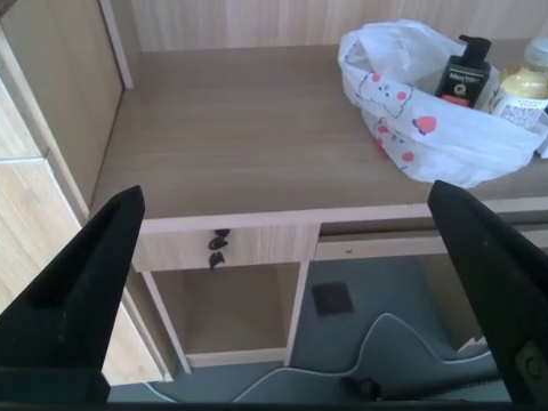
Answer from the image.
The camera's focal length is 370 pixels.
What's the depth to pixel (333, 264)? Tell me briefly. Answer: Roughly 123.2 centimetres.
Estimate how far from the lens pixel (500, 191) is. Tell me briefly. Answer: Approximately 55.7 centimetres.
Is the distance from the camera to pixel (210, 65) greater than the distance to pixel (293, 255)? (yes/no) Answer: Yes.
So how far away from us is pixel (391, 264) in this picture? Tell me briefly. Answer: Roughly 126.1 centimetres from the viewpoint.
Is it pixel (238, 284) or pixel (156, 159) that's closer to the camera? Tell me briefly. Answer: Pixel (156, 159).
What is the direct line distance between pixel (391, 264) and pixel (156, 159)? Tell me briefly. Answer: Approximately 93.6 centimetres.
